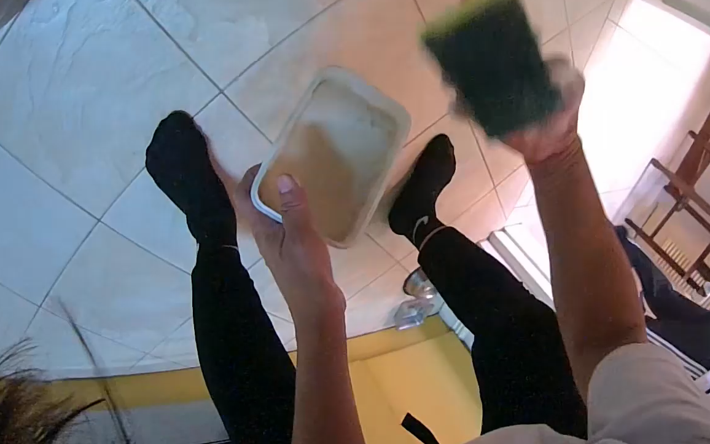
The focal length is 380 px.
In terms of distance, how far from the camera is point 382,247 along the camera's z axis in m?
0.906

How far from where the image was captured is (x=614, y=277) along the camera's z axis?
10.78 inches

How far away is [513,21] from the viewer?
0.187 meters

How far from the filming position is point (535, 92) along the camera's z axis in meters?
0.228

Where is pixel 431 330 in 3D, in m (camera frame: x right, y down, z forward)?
(0.242, 0.361, 1.196)

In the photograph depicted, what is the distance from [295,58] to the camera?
516 mm

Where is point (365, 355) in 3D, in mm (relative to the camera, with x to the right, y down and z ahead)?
(25, 413, 1123)

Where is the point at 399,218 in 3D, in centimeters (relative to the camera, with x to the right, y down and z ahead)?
(9.3, -0.6, 79.8)

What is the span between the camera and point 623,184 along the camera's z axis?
139.0 centimetres

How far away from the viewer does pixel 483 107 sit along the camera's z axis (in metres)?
0.245

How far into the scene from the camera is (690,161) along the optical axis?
146.0 cm

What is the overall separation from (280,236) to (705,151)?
2252 mm

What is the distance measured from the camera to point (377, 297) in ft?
3.502
